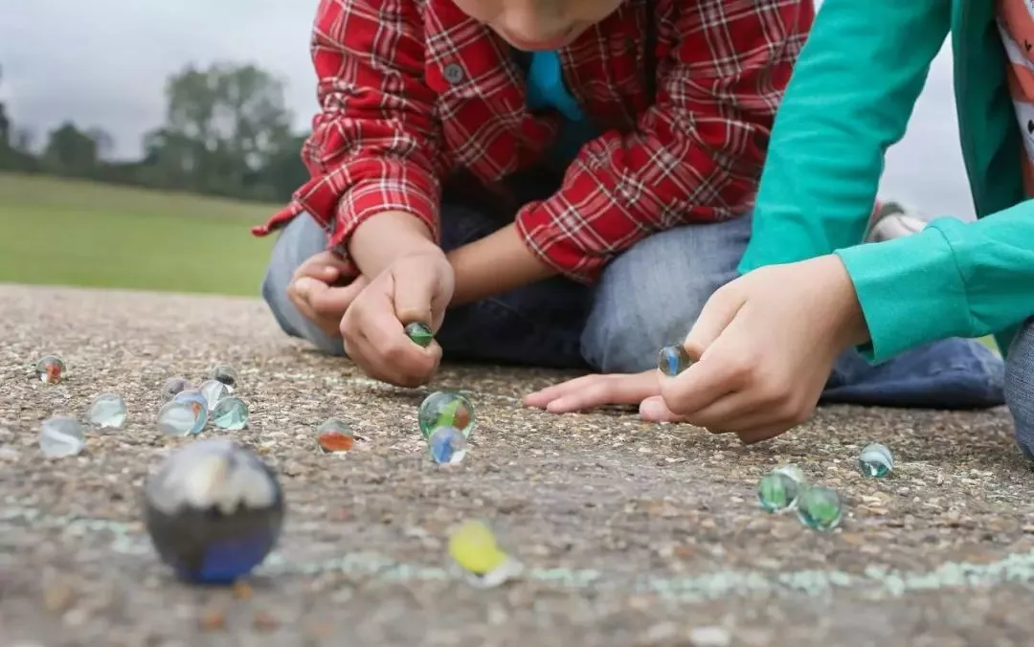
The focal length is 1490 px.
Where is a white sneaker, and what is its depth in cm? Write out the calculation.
Location: (894, 223)
Endpoints: (868, 230), (922, 217)
Size in pixels = sqrt((922 - 868)**2 + (230 - 217)**2) = 56 px
Actual size ~ 3.9 cm
Depth = focal length * actual size / size in pixels = 1490 * 3.9 / 56 = 103.8 cm
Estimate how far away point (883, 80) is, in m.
0.872
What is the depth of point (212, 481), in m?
0.564
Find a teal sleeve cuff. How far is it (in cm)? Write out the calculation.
Location: (908, 293)
Endpoints: (882, 243), (933, 340)
Size in pixels = sqrt((933 - 882)**2 + (340 - 243)**2) = 110 px
Actual size ~ 5.5 cm
Depth = focal length * actual size / size in pixels = 1490 * 5.5 / 110 = 74.5 cm
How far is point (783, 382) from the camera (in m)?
0.720
